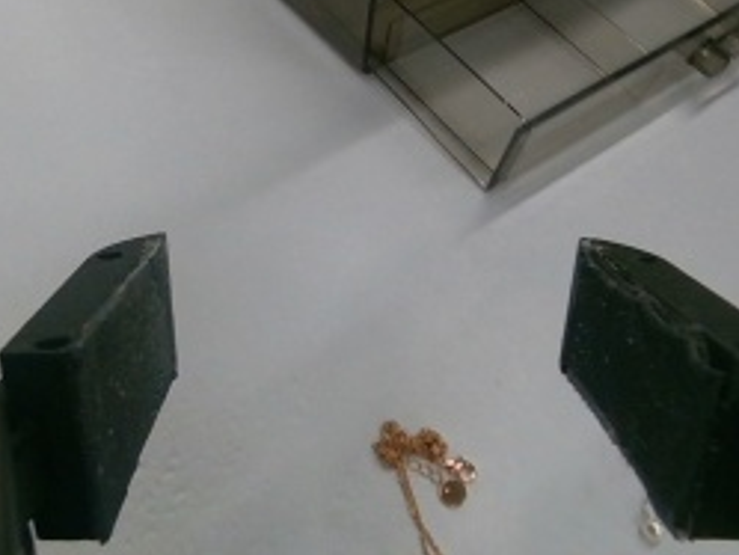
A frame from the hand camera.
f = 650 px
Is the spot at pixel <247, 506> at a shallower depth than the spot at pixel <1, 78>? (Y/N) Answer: Y.
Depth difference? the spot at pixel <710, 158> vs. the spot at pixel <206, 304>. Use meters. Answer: Around 0.055 m.
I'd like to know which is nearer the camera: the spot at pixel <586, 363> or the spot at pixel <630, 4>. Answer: The spot at pixel <586, 363>.
